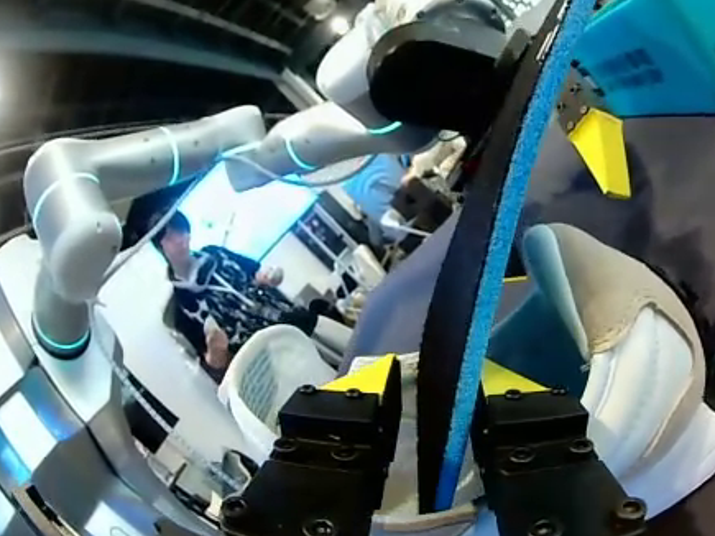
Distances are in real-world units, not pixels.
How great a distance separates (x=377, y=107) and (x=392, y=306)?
1.633 feet

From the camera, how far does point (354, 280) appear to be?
3827 mm

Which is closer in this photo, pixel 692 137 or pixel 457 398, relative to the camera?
pixel 457 398

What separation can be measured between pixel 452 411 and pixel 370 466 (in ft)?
0.079

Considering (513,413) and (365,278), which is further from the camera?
(365,278)

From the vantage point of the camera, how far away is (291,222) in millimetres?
2135

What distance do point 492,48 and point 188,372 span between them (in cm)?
314.6

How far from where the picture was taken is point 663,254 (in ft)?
0.549

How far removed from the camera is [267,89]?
234.35 inches

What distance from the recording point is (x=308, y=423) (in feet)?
0.273

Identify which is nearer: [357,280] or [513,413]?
[513,413]

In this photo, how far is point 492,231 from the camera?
69mm

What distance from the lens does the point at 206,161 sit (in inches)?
22.52

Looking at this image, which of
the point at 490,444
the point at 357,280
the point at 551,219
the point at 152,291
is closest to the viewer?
the point at 490,444

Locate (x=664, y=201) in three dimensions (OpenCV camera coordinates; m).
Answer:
(0.243, -0.048, 0.192)

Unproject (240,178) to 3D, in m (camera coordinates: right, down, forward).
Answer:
(-0.234, -0.165, 0.635)

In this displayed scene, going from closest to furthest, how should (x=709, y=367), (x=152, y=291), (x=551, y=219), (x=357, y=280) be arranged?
(x=709, y=367)
(x=551, y=219)
(x=152, y=291)
(x=357, y=280)

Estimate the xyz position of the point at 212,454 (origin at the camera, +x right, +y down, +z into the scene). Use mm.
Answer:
(-1208, 1457, 2277)

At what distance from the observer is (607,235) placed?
0.241m

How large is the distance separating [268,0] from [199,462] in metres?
6.194

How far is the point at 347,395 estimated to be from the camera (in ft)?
0.302

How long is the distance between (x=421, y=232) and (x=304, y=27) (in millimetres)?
5216

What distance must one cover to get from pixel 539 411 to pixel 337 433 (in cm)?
5.0
